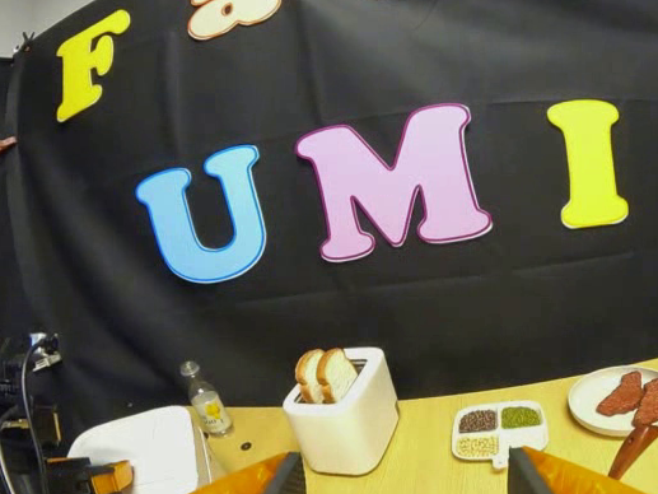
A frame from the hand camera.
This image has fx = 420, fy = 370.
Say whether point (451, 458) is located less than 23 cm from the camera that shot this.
No.

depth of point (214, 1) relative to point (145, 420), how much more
25.8 cm.

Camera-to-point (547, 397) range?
61.4 cm.

